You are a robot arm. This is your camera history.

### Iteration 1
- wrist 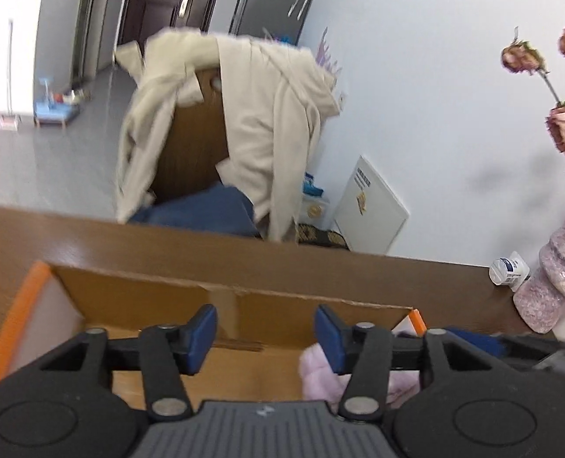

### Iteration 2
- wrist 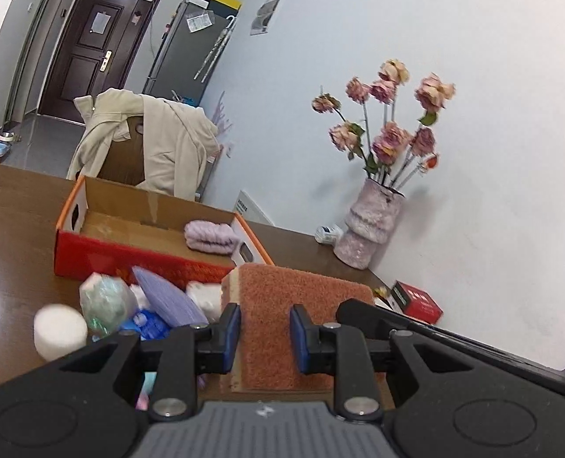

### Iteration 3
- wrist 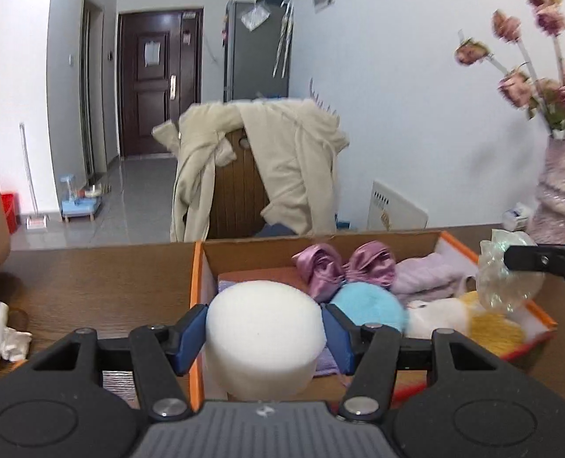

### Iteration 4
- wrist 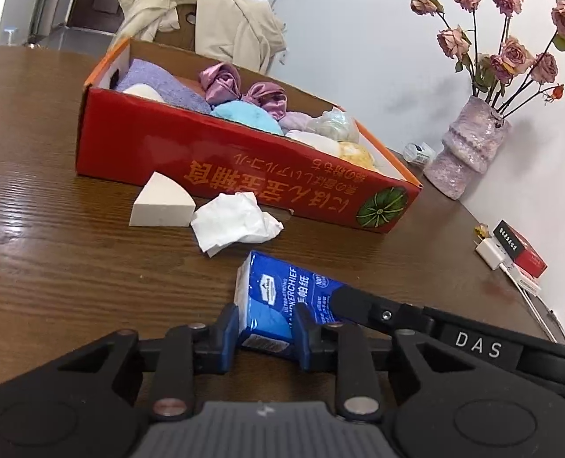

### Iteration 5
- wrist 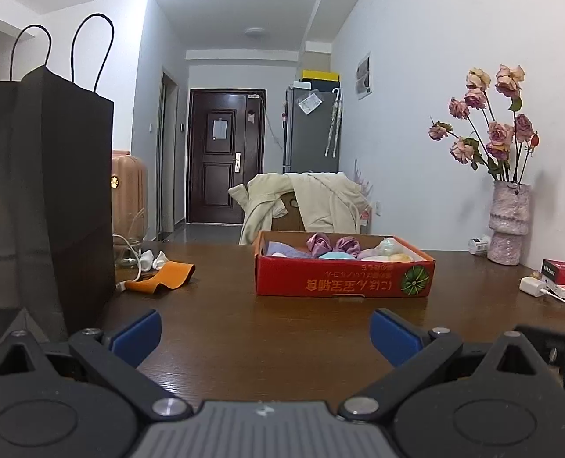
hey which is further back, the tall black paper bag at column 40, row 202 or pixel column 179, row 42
pixel column 179, row 42
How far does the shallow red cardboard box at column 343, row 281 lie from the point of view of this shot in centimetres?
54.5 cm
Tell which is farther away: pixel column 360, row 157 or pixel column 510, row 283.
pixel column 360, row 157
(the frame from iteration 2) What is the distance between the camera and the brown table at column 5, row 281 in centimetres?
29.2 cm
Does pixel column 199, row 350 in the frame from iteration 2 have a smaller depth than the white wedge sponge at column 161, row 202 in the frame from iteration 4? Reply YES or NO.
YES
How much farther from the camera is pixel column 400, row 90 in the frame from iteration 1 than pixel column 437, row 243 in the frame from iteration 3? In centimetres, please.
66.8 cm
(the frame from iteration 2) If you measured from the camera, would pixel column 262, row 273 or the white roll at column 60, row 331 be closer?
pixel column 262, row 273
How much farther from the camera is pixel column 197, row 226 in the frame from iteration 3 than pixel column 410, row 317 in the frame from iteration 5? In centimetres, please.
47.0 cm
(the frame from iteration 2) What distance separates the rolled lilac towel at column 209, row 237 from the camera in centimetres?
59.5 cm
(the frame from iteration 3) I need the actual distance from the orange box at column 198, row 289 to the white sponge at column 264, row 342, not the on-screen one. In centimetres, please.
16.7 cm
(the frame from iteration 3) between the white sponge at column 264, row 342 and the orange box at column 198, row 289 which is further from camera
the orange box
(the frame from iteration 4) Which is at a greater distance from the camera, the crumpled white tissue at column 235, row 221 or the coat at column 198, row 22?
the coat
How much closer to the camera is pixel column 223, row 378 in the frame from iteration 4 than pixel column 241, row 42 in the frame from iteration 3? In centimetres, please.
230.6 cm
